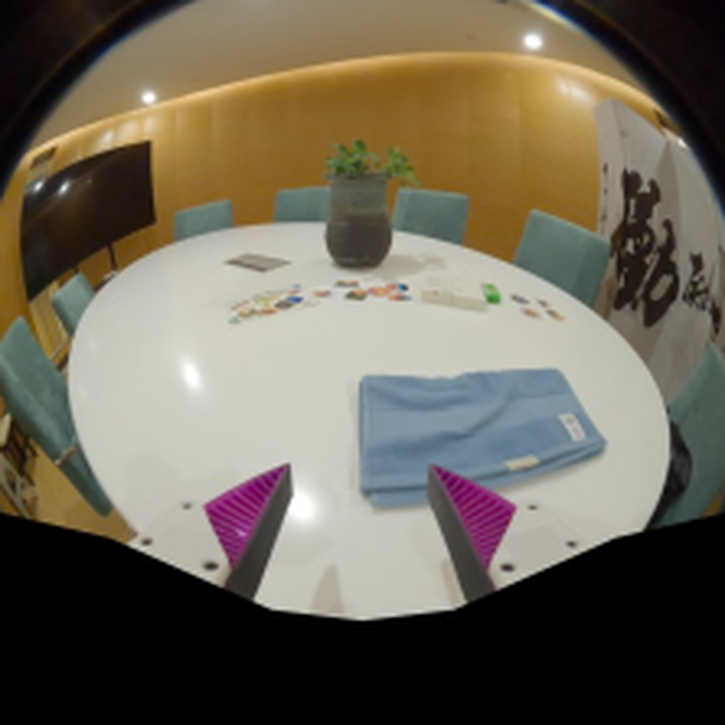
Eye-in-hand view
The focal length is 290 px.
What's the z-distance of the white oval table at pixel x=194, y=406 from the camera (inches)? 14.4 in
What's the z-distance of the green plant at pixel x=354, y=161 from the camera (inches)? 23.9 in
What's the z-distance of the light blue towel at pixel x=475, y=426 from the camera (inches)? 12.3 in
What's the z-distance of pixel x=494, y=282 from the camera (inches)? 30.1 in
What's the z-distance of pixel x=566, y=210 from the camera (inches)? 68.1 in
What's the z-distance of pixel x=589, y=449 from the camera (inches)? 10.6 in
